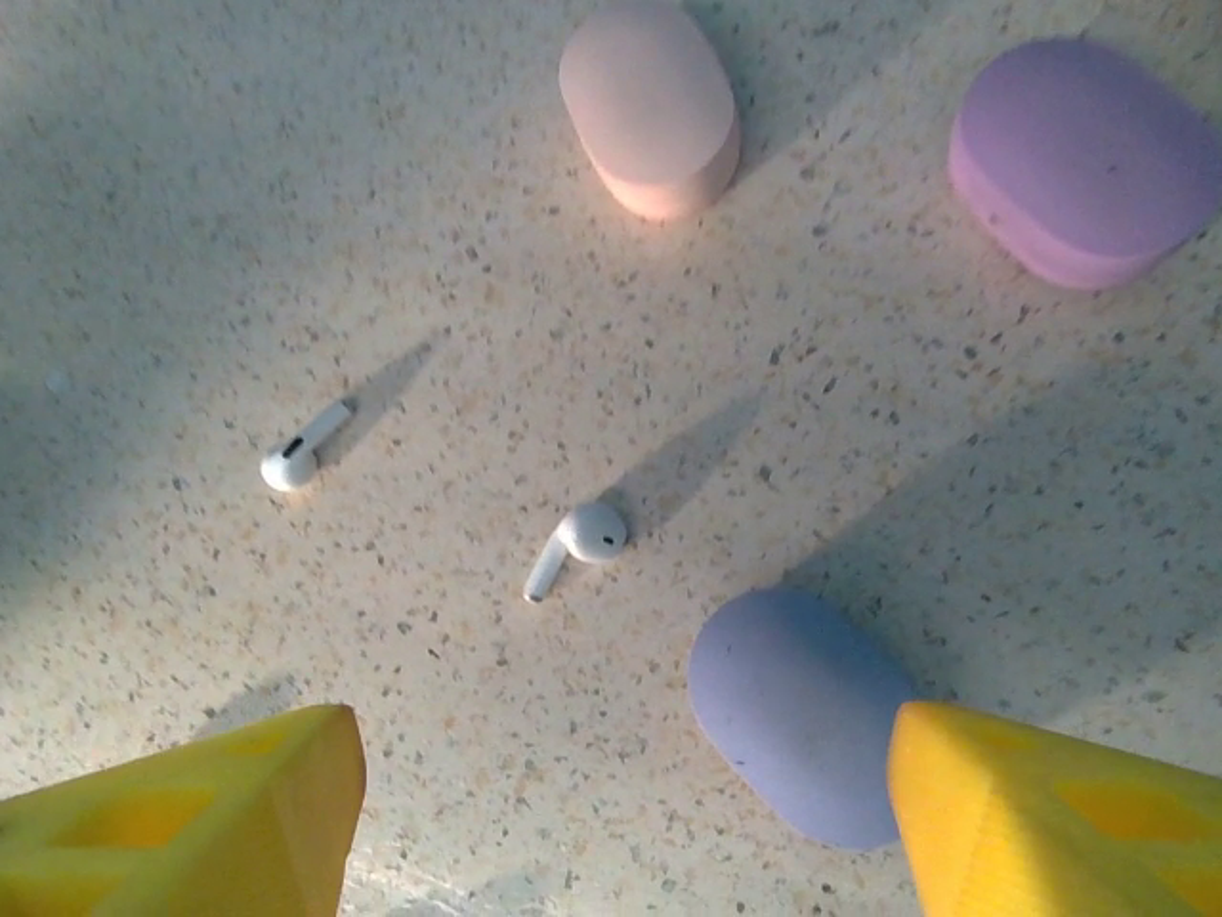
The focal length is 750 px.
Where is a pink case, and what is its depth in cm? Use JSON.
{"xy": [650, 100], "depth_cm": 19.3}
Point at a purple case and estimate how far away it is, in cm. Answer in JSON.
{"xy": [1087, 157], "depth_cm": 16.2}
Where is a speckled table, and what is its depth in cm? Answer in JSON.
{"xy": [231, 230], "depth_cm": 25.6}
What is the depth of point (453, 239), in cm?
23.1
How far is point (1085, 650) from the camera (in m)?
0.169
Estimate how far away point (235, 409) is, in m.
0.243
